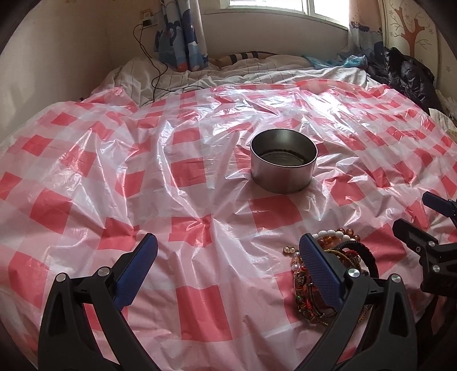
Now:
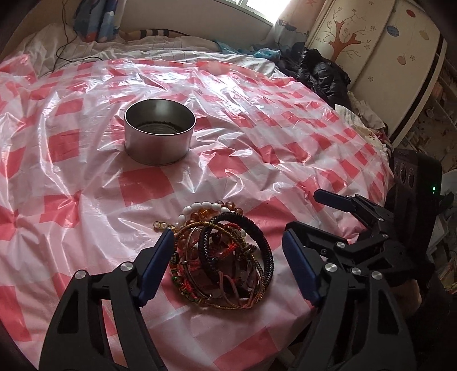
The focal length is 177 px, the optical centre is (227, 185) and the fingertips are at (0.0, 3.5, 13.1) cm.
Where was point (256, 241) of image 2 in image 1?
[368, 267]
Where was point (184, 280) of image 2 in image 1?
[306, 300]
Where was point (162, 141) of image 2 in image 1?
[290, 172]
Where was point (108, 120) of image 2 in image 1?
[231, 149]
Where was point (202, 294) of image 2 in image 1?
[317, 312]
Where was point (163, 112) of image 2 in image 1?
[283, 141]
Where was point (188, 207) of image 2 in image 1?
[315, 234]
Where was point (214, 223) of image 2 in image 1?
[339, 250]
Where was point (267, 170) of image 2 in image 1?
[381, 196]
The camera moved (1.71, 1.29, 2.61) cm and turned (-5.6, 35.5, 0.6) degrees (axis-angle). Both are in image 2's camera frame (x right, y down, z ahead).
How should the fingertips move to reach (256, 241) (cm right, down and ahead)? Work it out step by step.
In image 1: (368, 267)
Lens distortion: too large to triangulate
Depth ≈ 15.8 cm
Right of the camera ≈ 2.8 cm
Down from the camera ≈ 5.2 cm
Offset = (right, down, depth) - fingertips = (2.8, 5.2, 15.8) - (0.0, 3.5, 13.1) = (2.8, 1.7, 2.7) cm
Between the fingers? no
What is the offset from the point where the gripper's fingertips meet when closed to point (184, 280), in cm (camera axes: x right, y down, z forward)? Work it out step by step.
In image 1: (306, 300)
Lens distortion: too large to triangulate
Depth ≈ 11.5 cm
Right of the camera ≈ -3.1 cm
Down from the camera ≈ 7.1 cm
Offset = (right, down, depth) - fingertips = (-3.1, 7.1, 11.5) - (0.0, 3.5, 13.1) = (-3.1, 3.6, -1.6) cm
Between the fingers? no
